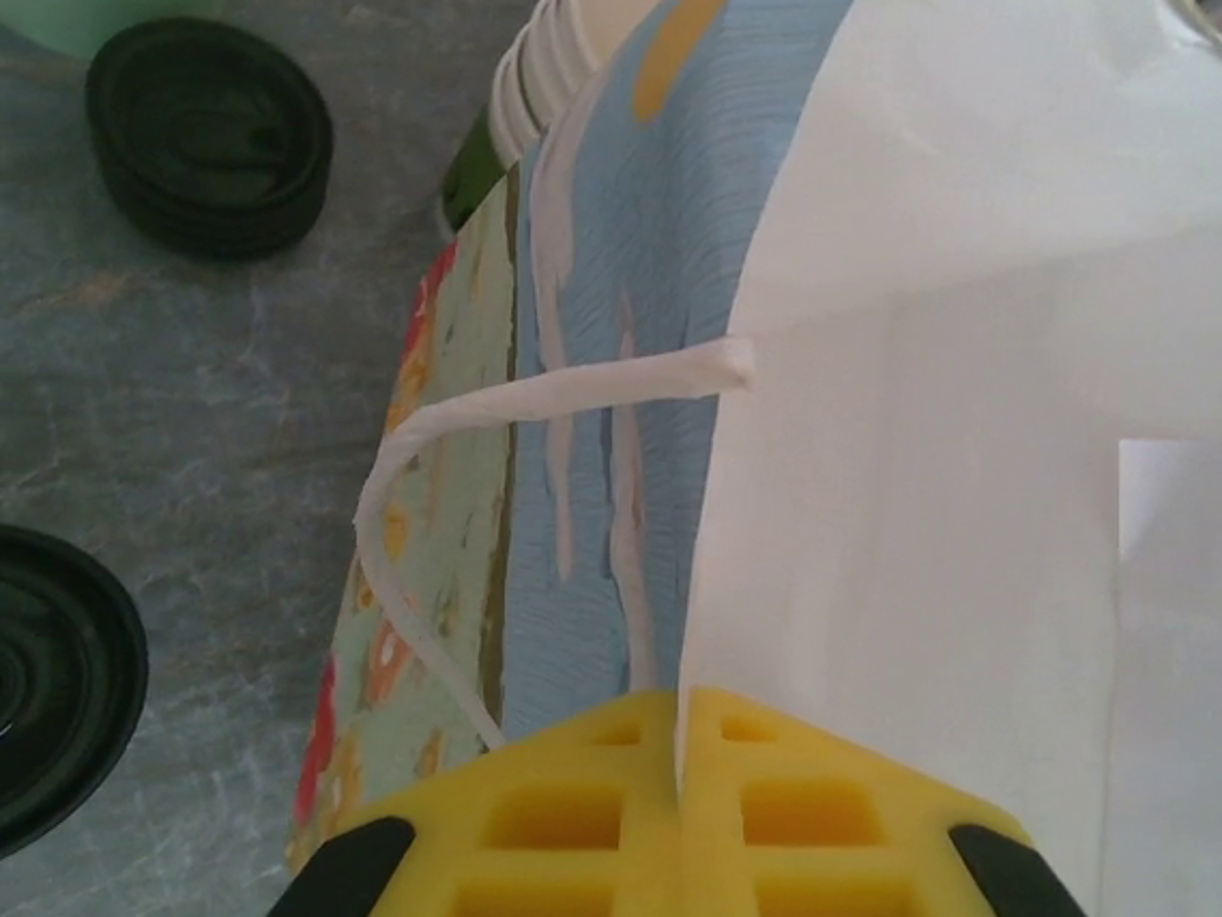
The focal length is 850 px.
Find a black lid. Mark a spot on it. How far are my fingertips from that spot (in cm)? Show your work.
Where the fingertips would meet: pixel (678, 733), depth ≈ 9.4 cm
Black lid: pixel (69, 664), depth ≈ 22.3 cm
Forward = object depth − fingertip depth = 22.3 − 9.4 = 12.9 cm
Right of the fingertips ≈ -16.1 cm
Down from the fingertips ≈ 3.0 cm
Distance = √(forward² + right² + down²) = √(12.9² + (-16.1)² + 3.0²) = 20.8 cm
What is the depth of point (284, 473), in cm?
38.0
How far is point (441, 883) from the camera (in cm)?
5.7
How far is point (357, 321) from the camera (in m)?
0.417
